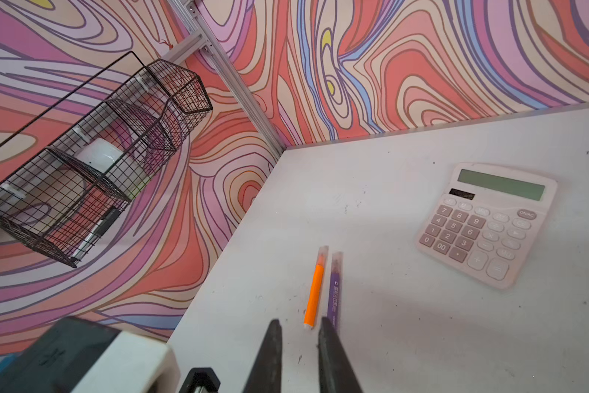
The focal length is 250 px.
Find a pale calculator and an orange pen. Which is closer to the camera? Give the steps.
Pale calculator: pixel (480, 228), depth ≈ 33.4 cm
Orange pen: pixel (309, 318), depth ≈ 38.6 cm
Compare the depths: 33.4 < 38.6
Closer to the camera: pale calculator
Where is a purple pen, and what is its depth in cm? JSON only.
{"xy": [334, 288], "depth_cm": 40.0}
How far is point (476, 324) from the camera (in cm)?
28.9
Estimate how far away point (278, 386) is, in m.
0.07
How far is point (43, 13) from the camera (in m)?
0.45
